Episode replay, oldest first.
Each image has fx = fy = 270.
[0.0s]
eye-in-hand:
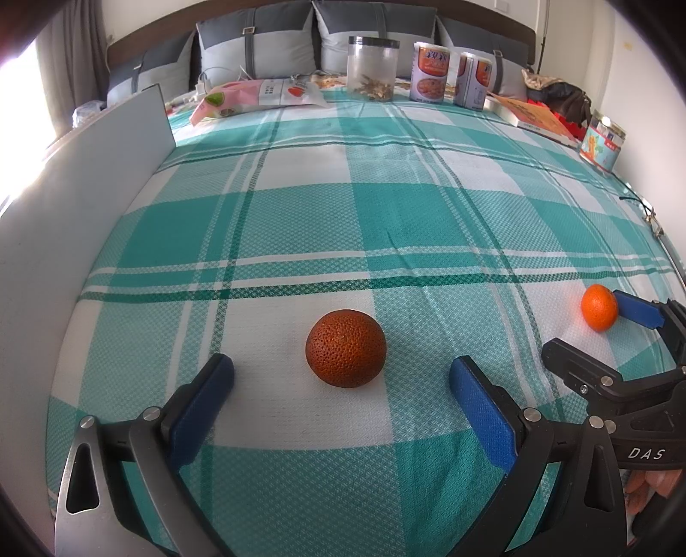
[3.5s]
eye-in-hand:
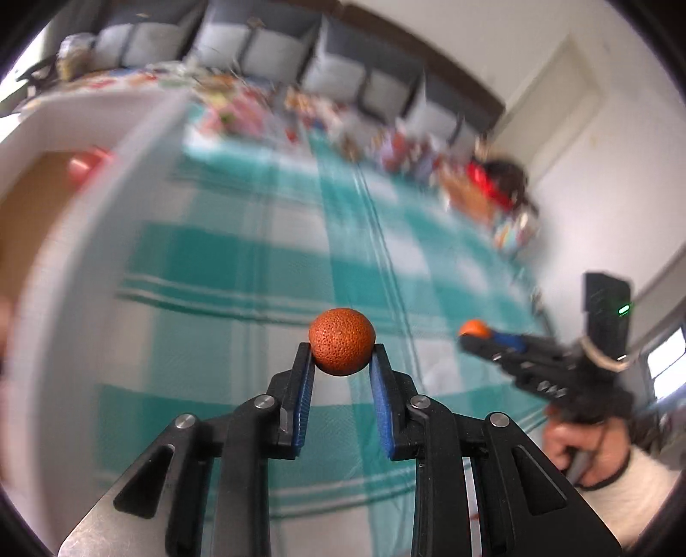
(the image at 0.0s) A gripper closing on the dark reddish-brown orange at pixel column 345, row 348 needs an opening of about 3.1 cm.
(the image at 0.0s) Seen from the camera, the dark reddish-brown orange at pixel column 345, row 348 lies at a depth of 9.3 cm.
